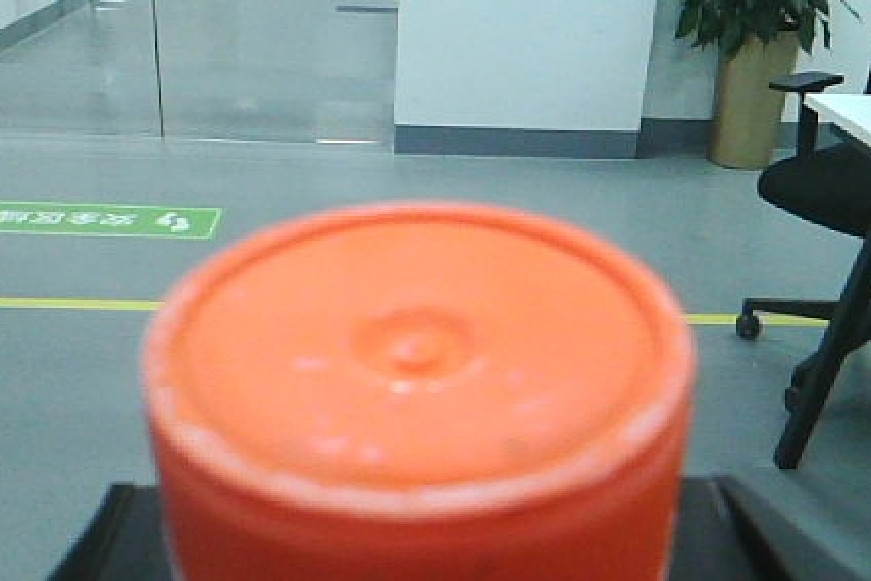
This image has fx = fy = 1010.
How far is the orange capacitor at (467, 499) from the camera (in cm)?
7.6
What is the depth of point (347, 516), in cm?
6.8
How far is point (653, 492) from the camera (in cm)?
7.3
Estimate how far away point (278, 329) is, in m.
0.083
